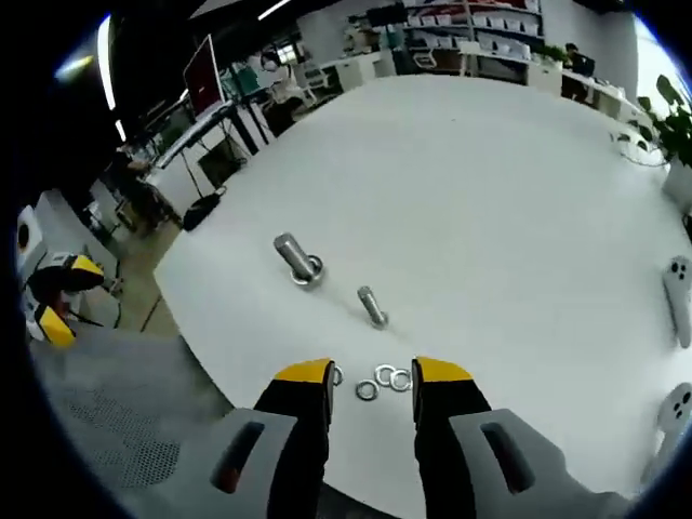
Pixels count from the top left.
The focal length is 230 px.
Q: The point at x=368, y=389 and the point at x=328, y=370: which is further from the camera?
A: the point at x=368, y=389
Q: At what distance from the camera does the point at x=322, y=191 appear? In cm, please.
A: 33.3 cm
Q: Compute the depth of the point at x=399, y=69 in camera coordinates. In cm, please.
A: 275.0 cm
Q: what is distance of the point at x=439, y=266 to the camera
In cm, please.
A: 21.4 cm
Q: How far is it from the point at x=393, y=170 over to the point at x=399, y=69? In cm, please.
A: 387.7 cm
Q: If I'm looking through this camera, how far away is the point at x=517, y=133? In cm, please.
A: 33.0 cm
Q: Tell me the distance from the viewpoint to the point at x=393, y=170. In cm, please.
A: 32.4 cm
